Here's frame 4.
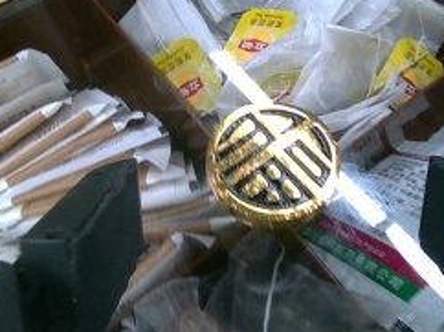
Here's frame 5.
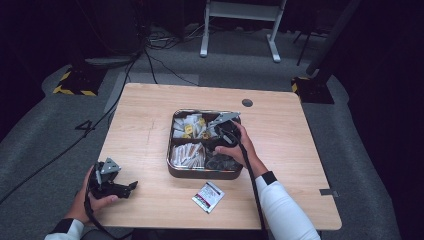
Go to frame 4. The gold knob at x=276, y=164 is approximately 31mm in width.
